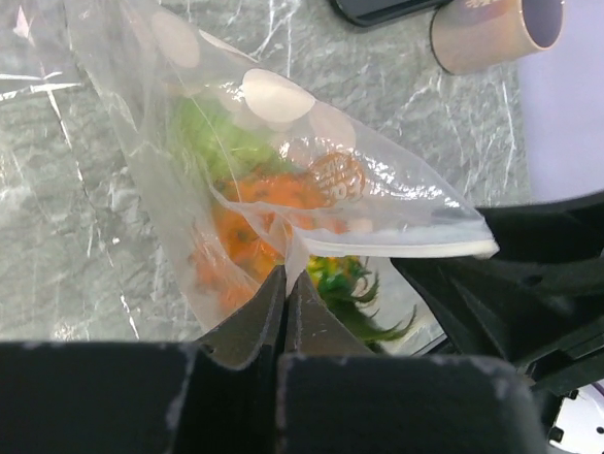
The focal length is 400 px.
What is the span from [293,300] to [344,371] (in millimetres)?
76

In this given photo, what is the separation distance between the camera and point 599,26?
20.98 inches

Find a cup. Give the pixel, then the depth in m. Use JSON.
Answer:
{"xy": [496, 20], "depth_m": 0.418}

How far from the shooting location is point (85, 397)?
3.1 cm

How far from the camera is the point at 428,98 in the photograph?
496 mm

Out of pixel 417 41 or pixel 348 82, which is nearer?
pixel 348 82

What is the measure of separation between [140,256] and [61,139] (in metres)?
0.106

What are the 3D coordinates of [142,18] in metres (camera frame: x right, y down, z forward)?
(-0.124, -0.163, 0.315)

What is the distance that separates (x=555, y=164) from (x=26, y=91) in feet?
2.266

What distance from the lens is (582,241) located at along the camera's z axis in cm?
20.0

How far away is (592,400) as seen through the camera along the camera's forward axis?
40.5 centimetres

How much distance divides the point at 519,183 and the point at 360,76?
0.341 m

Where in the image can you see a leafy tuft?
(357, 288)

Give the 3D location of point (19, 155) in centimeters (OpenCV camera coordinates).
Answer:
(-20.1, -5.1, 28.7)

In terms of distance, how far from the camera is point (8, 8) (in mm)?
278

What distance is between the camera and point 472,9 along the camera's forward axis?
0.442 meters

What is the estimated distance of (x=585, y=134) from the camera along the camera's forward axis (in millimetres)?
588

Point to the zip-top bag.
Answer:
(290,154)

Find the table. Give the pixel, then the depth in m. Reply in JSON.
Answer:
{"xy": [42, 236], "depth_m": 0.299}

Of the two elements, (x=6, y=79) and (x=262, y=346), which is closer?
(x=262, y=346)

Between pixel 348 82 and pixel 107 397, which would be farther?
pixel 348 82
